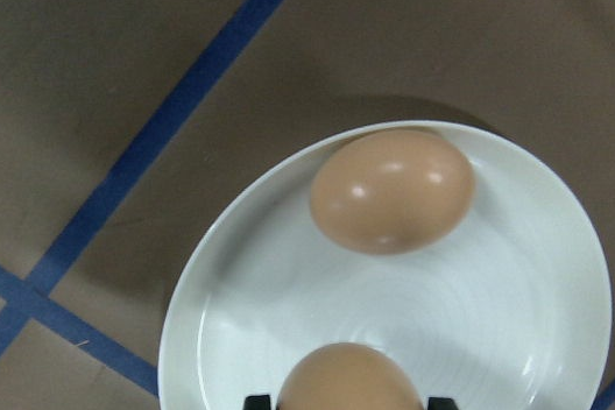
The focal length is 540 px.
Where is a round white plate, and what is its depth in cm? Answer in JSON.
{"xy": [573, 325], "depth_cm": 23.4}
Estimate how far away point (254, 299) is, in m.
0.210
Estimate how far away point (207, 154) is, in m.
0.199
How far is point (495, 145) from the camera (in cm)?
19.7
